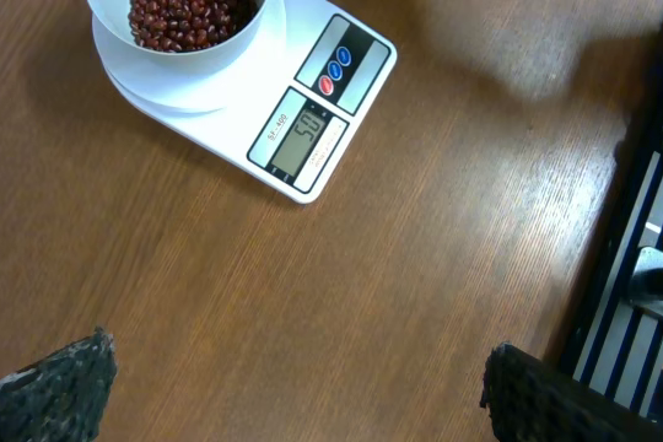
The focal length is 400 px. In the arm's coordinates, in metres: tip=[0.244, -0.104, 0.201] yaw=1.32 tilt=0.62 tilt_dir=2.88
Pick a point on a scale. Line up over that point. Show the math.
Scale: at (308, 98)
Where the gripper would land: (301, 310)
Error right in the picture ≈ 0.003 m
Error up in the picture ≈ 0.162 m
Picture right, in the arm's axes = (cos(yaw), sin(yaw)) = (cos(1.32), sin(1.32)) = (0.248, 0.969)
Picture up, in the arm's axes = (-sin(yaw), cos(yaw)) = (-0.969, 0.248)
Move = error right × picture right + error up × picture up = 0.003 × (0.248, 0.969) + 0.162 × (-0.969, 0.248) = (-0.156, 0.043) m
Goal = tip + move = (0.244, -0.104) + (-0.156, 0.043) = (0.088, -0.061) m
Distance to move = √((-0.156)² + 0.043²) = 0.162 m
Lined up already (within 0.02 m)? 0.162 ≥ 0.02, so no
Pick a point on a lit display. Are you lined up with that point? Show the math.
Lit display: at (306, 128)
Where the gripper would land: (301, 310)
Error right in the picture ≈ 0.002 m
Error up in the picture ≈ 0.139 m
Picture right, in the arm's axes = (cos(yaw), sin(yaw)) = (cos(1.32), sin(1.32)) = (0.248, 0.969)
Picture up, in the arm's axes = (-sin(yaw), cos(yaw)) = (-0.969, 0.248)
Move = error right × picture right + error up × picture up = 0.002 × (0.248, 0.969) + 0.139 × (-0.969, 0.248) = (-0.134, 0.036) m
Goal = tip + move = (0.244, -0.104) + (-0.134, 0.036) = (0.110, -0.068) m
Distance to move = √((-0.134)² + 0.036²) = 0.139 m
Lined up (within 0.02 m)? 0.139 ≥ 0.02, so no
